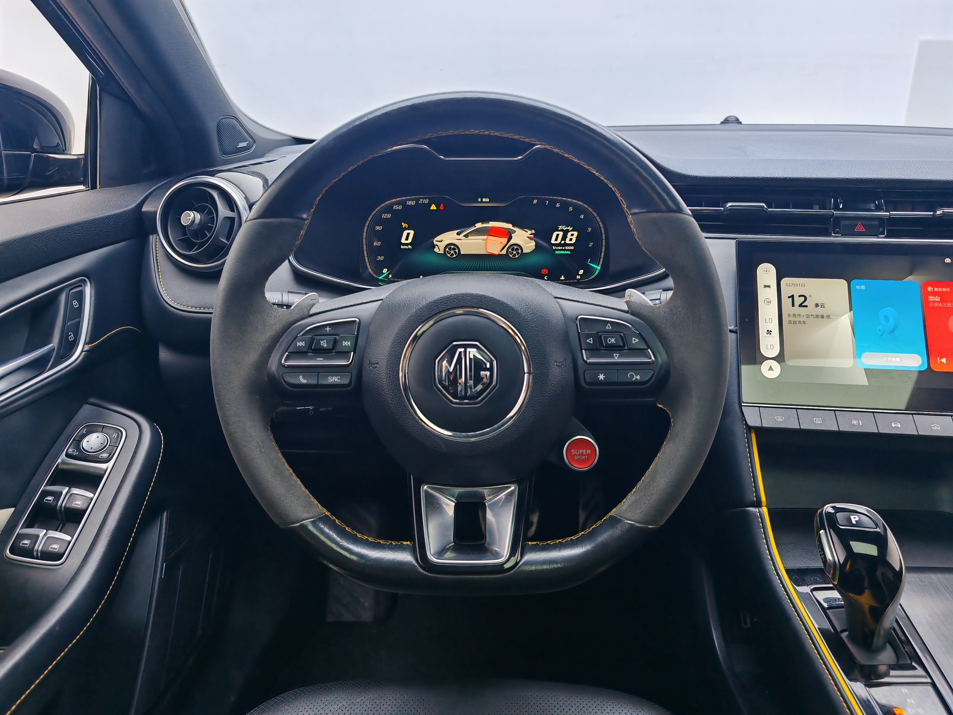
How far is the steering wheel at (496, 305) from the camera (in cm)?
54.8
